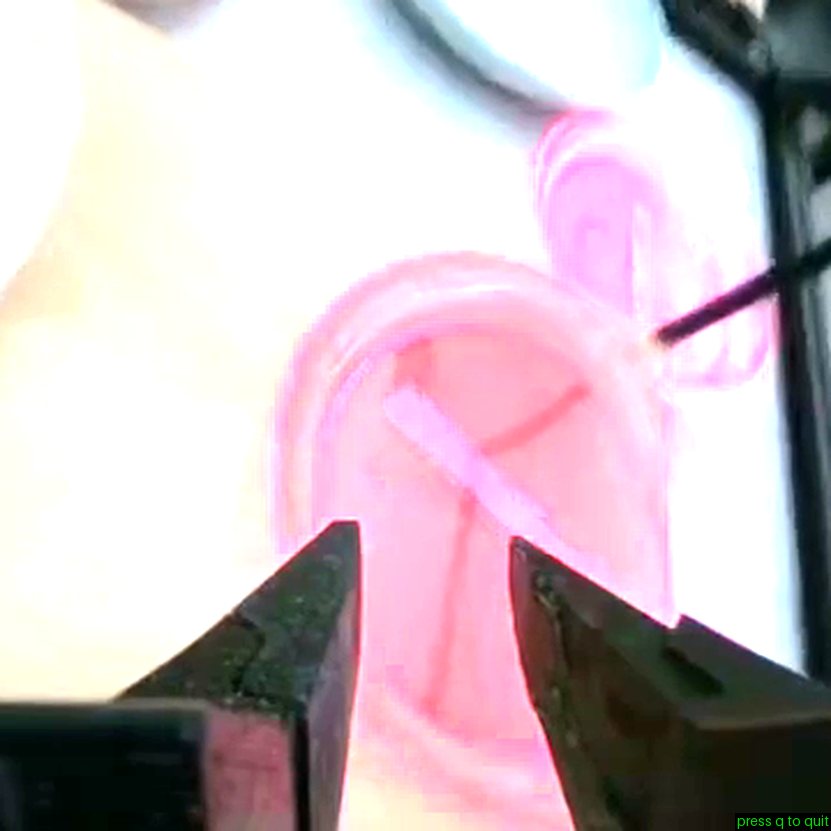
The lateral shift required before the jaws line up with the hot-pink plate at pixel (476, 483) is 0.9 in to the right.
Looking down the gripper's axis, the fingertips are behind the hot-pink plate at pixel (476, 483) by 3.5 in.
